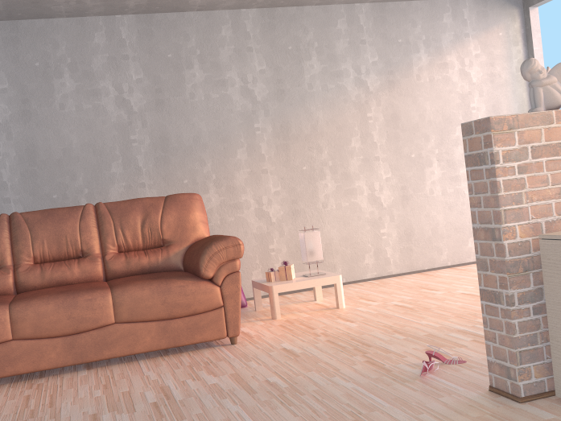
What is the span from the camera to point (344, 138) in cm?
636

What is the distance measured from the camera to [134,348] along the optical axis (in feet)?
13.5

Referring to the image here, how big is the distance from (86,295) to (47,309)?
8.9 inches

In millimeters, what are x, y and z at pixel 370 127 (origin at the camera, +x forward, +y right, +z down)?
(6427, 808, -743)

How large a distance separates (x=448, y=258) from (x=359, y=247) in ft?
2.94

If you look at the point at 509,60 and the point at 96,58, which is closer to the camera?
the point at 96,58

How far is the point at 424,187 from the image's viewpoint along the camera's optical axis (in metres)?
6.57

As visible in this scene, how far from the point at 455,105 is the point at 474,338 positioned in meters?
3.43

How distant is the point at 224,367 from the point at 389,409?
124cm

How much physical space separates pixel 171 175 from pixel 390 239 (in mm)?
2062

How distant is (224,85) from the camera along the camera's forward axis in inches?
238

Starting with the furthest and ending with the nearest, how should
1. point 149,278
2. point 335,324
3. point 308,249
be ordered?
1. point 308,249
2. point 335,324
3. point 149,278

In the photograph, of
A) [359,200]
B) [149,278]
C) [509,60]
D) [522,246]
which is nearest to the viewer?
[522,246]

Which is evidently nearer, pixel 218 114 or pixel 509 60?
pixel 218 114

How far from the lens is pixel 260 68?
6149 mm

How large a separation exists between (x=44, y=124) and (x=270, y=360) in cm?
299

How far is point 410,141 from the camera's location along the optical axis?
21.4 feet

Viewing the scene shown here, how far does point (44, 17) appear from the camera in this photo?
5.61 metres

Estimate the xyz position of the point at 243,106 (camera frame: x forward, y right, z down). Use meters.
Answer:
(6.10, -0.32, -0.88)

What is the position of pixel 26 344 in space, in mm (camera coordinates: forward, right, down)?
(3942, -1415, 743)

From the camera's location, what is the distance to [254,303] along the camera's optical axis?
18.0 feet

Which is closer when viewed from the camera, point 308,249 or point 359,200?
point 308,249

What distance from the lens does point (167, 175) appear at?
5911 millimetres
